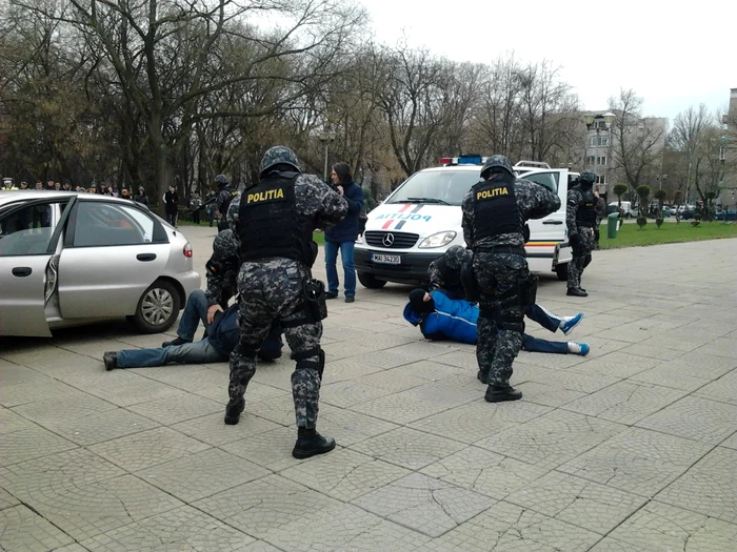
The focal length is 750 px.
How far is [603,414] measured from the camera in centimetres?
519

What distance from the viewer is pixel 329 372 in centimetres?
633

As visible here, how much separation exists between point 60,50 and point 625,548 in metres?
32.6

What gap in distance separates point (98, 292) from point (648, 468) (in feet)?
16.8

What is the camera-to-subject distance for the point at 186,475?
4039 millimetres

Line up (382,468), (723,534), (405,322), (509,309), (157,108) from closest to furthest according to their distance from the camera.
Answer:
(723,534), (382,468), (509,309), (405,322), (157,108)

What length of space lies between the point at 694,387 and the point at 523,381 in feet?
4.40

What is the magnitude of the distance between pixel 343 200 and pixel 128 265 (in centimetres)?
366

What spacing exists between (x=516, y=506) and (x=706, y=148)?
83.1 m

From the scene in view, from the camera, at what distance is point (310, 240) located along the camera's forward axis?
4.38 meters

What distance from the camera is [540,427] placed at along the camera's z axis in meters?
4.89

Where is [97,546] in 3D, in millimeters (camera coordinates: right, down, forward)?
(-1185, 1182, 3260)

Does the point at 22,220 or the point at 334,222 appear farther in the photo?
the point at 22,220

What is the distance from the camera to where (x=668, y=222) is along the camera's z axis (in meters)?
54.5

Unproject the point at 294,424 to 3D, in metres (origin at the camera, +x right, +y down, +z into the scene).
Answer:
(-0.49, 0.98, 4.91)

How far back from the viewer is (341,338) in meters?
7.88

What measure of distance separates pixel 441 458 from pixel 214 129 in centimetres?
3948

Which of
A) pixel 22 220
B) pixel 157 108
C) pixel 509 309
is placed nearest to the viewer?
pixel 509 309

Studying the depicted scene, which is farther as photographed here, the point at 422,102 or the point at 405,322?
the point at 422,102

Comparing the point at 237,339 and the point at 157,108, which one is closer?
the point at 237,339

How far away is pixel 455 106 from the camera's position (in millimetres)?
46531

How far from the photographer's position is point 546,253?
1177 centimetres

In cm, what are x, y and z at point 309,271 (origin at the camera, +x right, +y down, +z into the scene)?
(-35, -2, 438)
